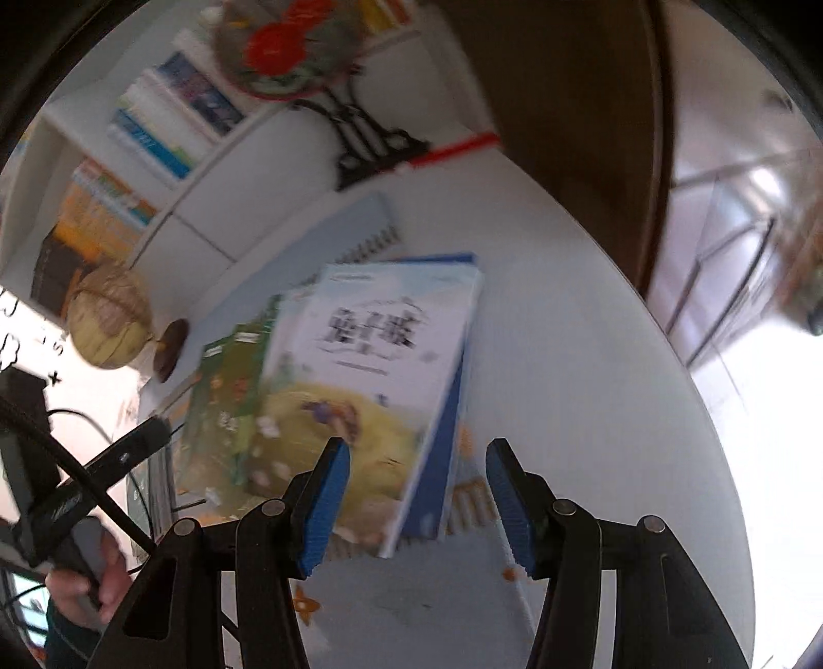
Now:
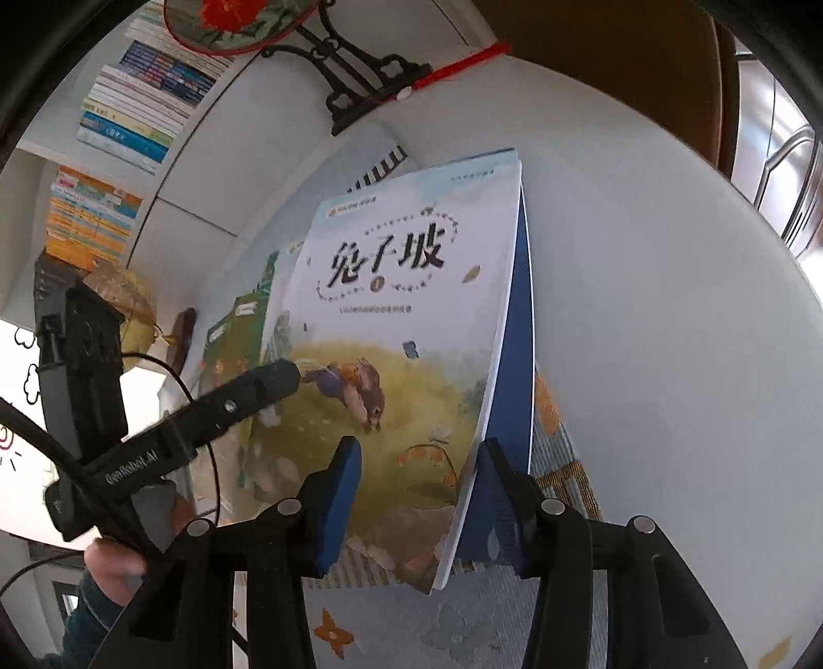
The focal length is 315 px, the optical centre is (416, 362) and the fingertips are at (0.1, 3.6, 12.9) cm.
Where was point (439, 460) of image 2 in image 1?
[393, 473]
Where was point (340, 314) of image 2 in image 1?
[334, 364]
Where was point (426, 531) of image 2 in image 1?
[379, 517]
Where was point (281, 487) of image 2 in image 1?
[274, 483]
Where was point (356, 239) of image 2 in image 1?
[351, 308]
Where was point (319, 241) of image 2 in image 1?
[322, 300]
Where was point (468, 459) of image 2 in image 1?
[411, 474]
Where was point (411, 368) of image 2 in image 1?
[381, 412]
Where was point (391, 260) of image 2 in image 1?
[376, 332]
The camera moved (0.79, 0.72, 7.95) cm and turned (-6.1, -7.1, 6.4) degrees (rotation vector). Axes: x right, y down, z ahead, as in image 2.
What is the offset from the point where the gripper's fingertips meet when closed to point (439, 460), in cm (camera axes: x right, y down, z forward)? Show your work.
In image 1: (393, 473)
Lens distortion: too large to triangulate
Depth: about 13.2 cm
Right of the camera: about 1.0 cm
Down from the camera: about 4.3 cm
From the fingertips = (right, down, depth) - fingertips = (1.0, 4.3, 13.2) - (0.1, 3.6, 12.9) = (0.9, 0.7, 0.3) cm
Is that point where the fingertips would close? yes
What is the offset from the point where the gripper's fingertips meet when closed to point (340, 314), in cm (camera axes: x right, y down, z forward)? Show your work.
In image 1: (334, 364)
Lens distortion: small
Corrected for the turn = (334, 364) rotated by (6.1, 7.1, -6.4) degrees = (373, 338)
Disparity in x = 373 - 340 = 33 px
Pixels from centre = 373 - 416 = -43 px
Depth = (focal length * move right - pixels from centre * move ahead) / disparity = (315 * 0.79 - (-43) * 7.95) / 33 = (248.85 - (-341.85)) / 33 = 590.7 / 33 = 17.9 cm
Right of the camera = (x - centre x) * depth / focal length = (340 - 416) * 17.9 / 315 = -4.3 cm
Down from the camera = (y - centre y) * depth / focal length = (314 - 362) * 17.9 / 315 = -2.7 cm
From the fingertips = (right, down, depth) - fingertips = (-4.3, -2.7, 17.9) - (0.1, 3.6, 12.9) = (-4.4, -6.3, 5.0) cm
Is that point where the fingertips would close? no
